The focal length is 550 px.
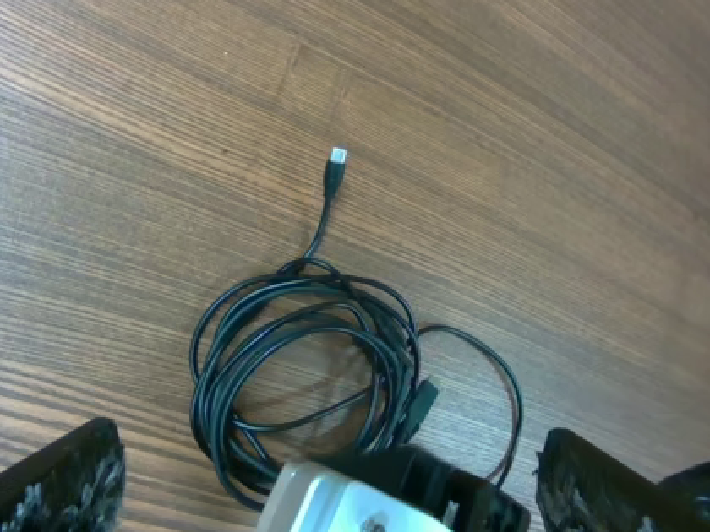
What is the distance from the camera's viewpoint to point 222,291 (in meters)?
0.292

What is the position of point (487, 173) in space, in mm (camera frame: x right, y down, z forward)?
(92, -65, 384)

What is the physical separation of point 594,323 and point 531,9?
0.244 metres

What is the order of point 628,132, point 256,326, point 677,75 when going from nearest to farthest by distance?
point 256,326, point 628,132, point 677,75

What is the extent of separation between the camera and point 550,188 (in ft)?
1.348

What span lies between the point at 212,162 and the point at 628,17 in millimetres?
392

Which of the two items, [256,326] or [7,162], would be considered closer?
[7,162]

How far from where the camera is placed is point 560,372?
1.308 ft

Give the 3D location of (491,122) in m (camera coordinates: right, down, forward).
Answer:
(0.096, -0.102, 0.389)

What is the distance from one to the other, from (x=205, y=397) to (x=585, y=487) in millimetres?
225

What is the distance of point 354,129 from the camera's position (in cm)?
33.8

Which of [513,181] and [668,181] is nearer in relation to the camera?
[513,181]

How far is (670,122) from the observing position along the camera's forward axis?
0.484 m

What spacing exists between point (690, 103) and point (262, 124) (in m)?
0.410

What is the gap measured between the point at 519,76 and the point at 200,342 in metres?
0.297

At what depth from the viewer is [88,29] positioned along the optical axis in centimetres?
27.2

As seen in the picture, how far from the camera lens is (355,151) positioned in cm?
33.7

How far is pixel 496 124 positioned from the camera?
0.392 m

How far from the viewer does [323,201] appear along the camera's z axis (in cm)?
32.4

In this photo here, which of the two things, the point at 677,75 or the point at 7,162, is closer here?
the point at 7,162

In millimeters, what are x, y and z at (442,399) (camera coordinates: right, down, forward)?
(55, 84, 350)

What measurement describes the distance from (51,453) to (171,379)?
210 millimetres

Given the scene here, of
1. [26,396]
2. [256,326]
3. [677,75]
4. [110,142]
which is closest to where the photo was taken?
[26,396]
